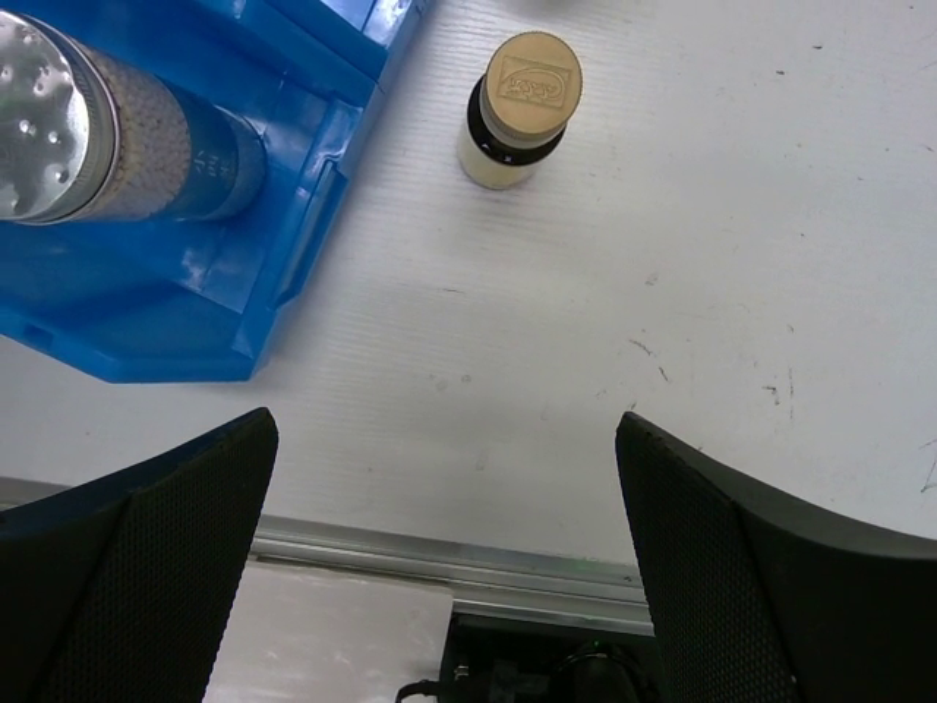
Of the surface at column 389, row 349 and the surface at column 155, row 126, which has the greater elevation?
The surface at column 155, row 126.
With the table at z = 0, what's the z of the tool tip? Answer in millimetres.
181 millimetres.
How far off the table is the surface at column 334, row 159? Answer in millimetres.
56 millimetres.
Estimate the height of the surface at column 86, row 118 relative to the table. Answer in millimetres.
151 millimetres.
